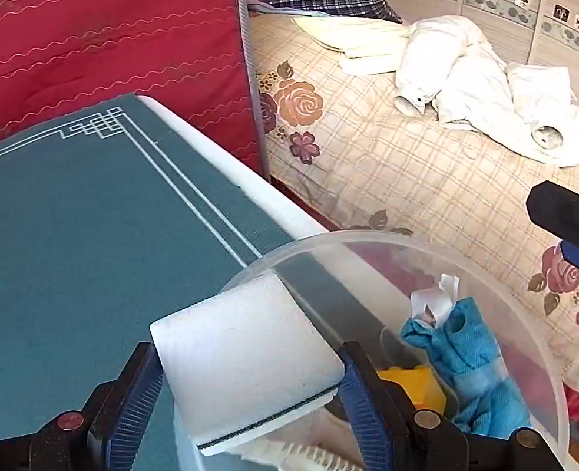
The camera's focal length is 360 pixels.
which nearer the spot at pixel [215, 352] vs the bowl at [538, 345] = the spot at pixel [215, 352]
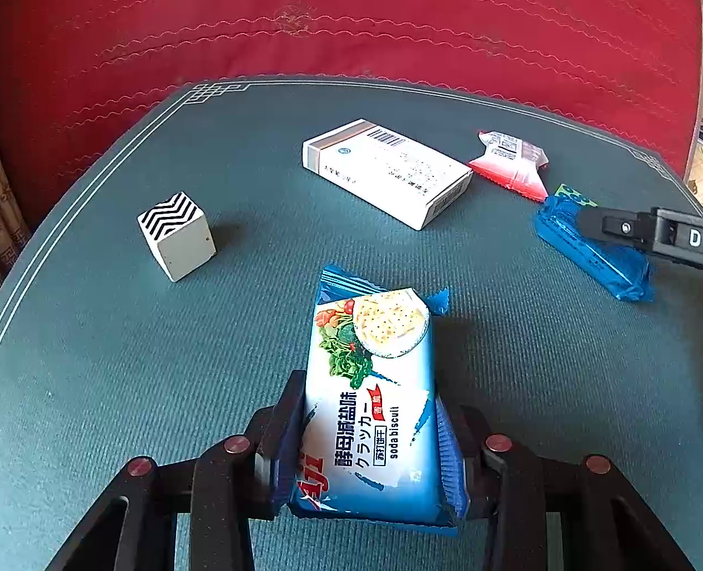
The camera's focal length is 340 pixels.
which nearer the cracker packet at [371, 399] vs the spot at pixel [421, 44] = the cracker packet at [371, 399]
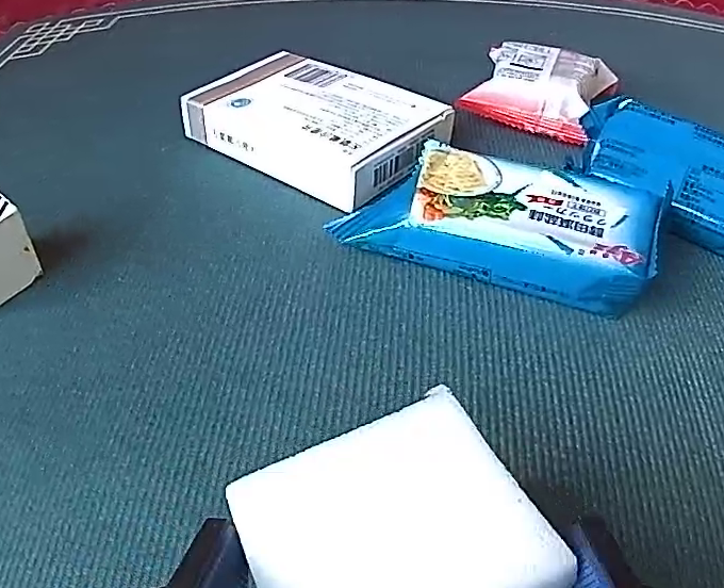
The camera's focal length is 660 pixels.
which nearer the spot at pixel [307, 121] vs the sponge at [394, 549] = the sponge at [394, 549]
